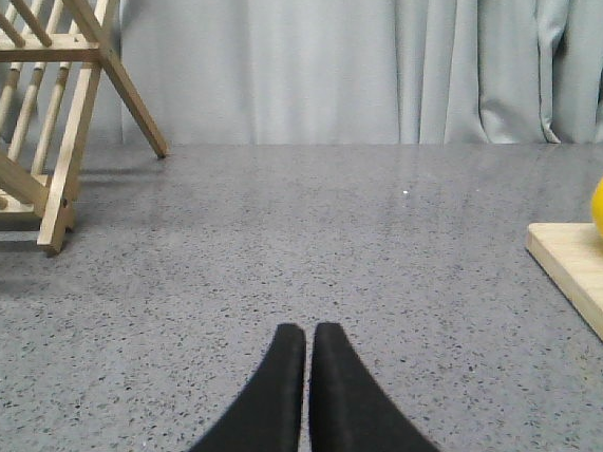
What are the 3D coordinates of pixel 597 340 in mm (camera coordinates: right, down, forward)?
(159, 61, 282)

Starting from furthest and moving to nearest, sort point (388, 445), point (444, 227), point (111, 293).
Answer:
point (444, 227) → point (111, 293) → point (388, 445)

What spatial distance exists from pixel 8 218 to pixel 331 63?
1.406ft

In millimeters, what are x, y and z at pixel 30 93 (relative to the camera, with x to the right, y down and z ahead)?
(-234, -115, 455)

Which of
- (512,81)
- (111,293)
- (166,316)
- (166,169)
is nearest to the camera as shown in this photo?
(166,316)

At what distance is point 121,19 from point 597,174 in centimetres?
57.7

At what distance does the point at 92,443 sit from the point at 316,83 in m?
0.545

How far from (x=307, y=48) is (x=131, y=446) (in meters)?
0.553

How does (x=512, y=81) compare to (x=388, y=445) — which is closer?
(x=388, y=445)

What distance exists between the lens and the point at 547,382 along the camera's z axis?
0.252m

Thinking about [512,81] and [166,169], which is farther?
[512,81]

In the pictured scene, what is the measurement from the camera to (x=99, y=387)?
25.7 cm

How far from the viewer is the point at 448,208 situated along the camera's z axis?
46.9 cm

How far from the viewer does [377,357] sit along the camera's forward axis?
10.73 inches

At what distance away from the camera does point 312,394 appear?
10.6cm

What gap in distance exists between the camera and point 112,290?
1.130ft

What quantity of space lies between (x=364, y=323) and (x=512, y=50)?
48.6cm

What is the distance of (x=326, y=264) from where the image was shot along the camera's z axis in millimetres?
373

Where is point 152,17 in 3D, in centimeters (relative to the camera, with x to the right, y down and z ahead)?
(-18.3, -25.7, 64.2)

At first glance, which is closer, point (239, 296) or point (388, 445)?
point (388, 445)

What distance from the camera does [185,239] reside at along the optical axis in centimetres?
41.9

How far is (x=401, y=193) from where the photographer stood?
1.675ft

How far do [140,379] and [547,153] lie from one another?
1.833ft
